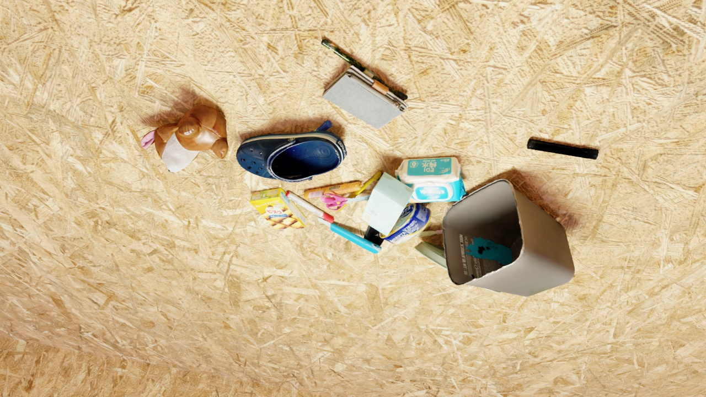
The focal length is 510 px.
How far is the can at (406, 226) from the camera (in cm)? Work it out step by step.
Edge pixels: (422, 204), (393, 243)
Real size across the line of sight ≈ 11.6 cm
Size in the image = sqrt((422 - 393)^2 + (243 - 204)^2) = 49 px
Depth = focal length * real size / size in the image = 510 * 11.6 / 49 = 120.7 cm
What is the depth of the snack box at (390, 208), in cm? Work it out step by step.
Edge pixels: (399, 181), (371, 227)
Real size across the line of sight ≈ 11.7 cm
Size in the image = sqrt((399 - 371)^2 + (227 - 181)^2) = 54 px
Depth = focal length * real size / size in the image = 510 * 11.7 / 54 = 110.5 cm
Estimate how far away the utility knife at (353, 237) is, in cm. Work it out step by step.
Edge pixels: (317, 220), (379, 251)
Real size across the line of sight ≈ 18.1 cm
Size in the image = sqrt((379 - 317)^2 + (251 - 220)^2) = 69 px
Depth = focal length * real size / size in the image = 510 * 18.1 / 69 = 133.8 cm
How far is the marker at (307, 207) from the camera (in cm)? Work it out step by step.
Edge pixels: (286, 192), (333, 221)
Real size across the line of sight ≈ 13.8 cm
Size in the image = sqrt((333 - 286)^2 + (221 - 192)^2) = 55 px
Depth = focal length * real size / size in the image = 510 * 13.8 / 55 = 128.0 cm
